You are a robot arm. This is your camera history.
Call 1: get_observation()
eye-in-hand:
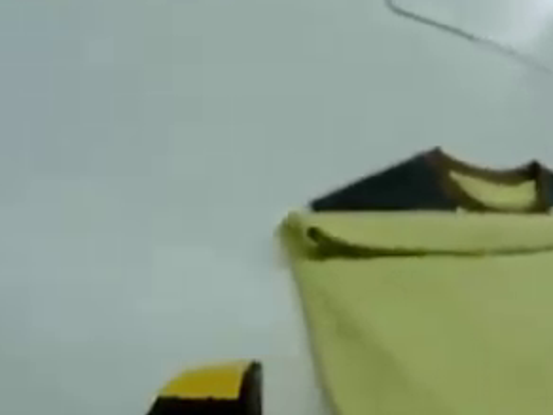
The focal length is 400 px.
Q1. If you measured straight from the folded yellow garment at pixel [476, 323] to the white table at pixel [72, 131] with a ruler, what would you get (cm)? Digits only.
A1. 28.4

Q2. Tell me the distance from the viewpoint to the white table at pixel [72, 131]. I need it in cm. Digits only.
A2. 23.8

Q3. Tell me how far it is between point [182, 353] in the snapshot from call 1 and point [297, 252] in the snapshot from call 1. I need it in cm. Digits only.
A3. 8.5

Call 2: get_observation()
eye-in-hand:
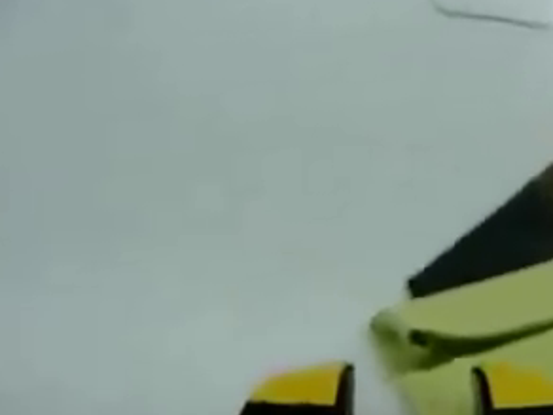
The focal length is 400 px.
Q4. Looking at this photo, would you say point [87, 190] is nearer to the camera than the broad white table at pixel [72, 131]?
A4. Yes.

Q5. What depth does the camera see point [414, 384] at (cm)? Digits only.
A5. 13.4

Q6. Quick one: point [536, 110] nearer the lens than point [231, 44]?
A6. Yes.

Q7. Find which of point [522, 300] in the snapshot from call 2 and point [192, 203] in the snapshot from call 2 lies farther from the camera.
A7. point [192, 203] in the snapshot from call 2

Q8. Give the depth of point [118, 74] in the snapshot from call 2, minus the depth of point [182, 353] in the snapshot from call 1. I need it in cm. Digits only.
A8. 12.6

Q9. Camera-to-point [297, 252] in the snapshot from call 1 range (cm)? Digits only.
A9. 22.5

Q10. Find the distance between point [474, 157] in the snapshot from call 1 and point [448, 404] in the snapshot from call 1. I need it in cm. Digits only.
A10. 22.0

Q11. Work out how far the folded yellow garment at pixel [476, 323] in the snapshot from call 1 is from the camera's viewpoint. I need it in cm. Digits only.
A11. 21.8

